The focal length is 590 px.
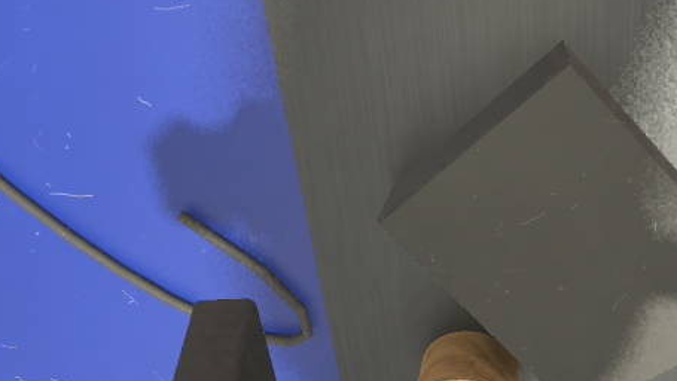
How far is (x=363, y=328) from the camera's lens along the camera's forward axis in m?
0.205

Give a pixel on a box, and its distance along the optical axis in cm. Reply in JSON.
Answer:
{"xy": [576, 238], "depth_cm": 14.5}

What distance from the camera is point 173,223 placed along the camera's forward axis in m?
0.210

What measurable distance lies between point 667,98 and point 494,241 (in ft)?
0.192

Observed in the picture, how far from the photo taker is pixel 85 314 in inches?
9.45

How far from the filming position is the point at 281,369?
0.225m

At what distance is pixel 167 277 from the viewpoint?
8.71 inches

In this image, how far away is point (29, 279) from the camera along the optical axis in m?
0.240

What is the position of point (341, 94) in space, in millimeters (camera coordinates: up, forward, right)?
(28, 173, 1)

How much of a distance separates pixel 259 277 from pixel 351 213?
0.045 meters

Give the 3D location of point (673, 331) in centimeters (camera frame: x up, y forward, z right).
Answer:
(-3.7, 14.8, 8.7)

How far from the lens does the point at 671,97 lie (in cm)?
14.9

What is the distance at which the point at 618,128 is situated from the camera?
13.2 centimetres
